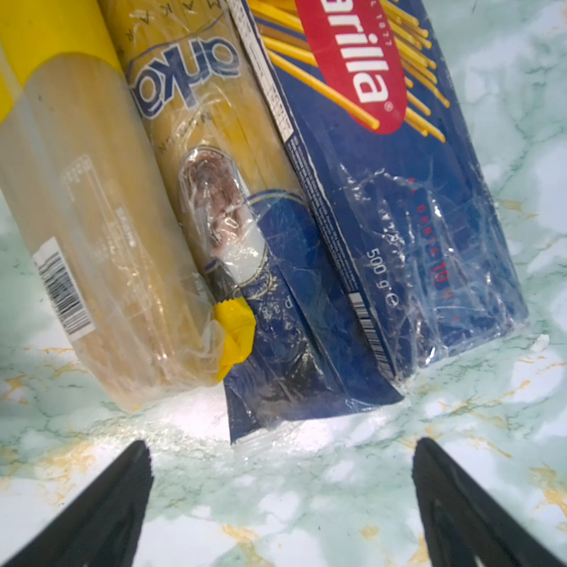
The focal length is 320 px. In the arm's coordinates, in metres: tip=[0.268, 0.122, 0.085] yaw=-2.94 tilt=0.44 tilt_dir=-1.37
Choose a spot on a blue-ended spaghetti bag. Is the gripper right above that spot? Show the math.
Blue-ended spaghetti bag: pixel (292, 353)
Going straight down, the gripper lands at: (277, 402)
Offset right in the picture ≈ 0.006 m
Offset up in the picture ≈ 0.019 m
Picture right, in the arm's axes = (cos(yaw), sin(yaw)) = (cos(-2.94), sin(-2.94)) = (-0.980, -0.200)
Picture up, in the arm's axes = (-sin(yaw), cos(yaw)) = (0.200, -0.980)
Move = offset right * picture right + offset up * picture up = 0.006 * (-0.980, -0.200) + 0.019 * (0.200, -0.980) = (-0.002, -0.020) m
New position = tip + move = (0.268, 0.122) + (-0.002, -0.020) = (0.266, 0.102) m
Length of the move = sqrt((-0.002)^2 + (-0.020)^2) = 0.02010 m
Lined up (within 0.02 m)? 0.02010 >= 0.02, so no
